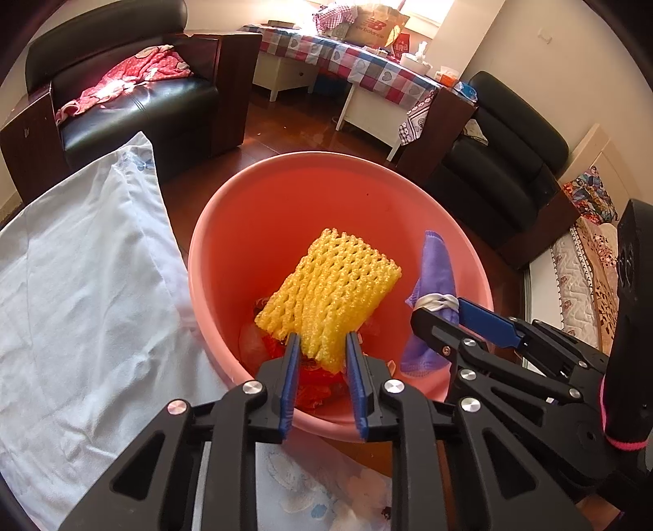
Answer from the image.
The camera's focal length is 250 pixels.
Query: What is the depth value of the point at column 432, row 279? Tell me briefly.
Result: The distance from the camera to the point at column 432, row 279 is 15.9 cm.
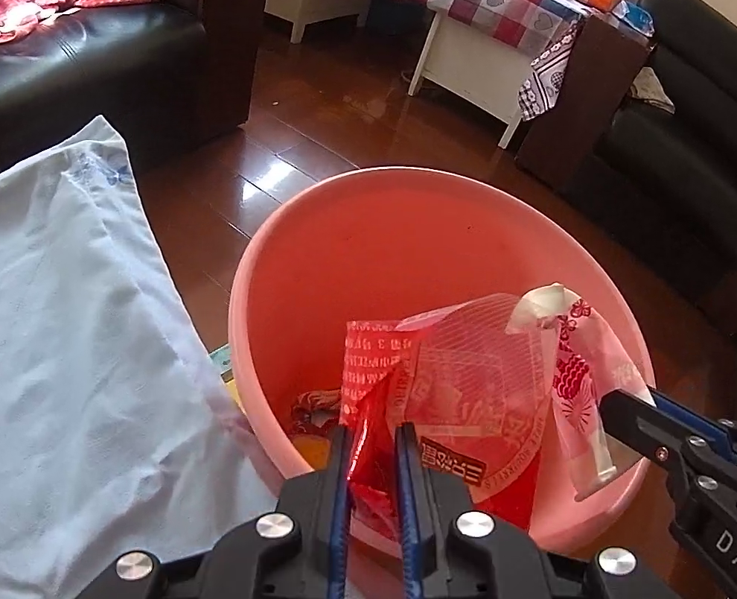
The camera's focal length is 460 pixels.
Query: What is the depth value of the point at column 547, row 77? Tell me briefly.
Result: The distance from the camera to the point at column 547, row 77 is 106.7 cm.
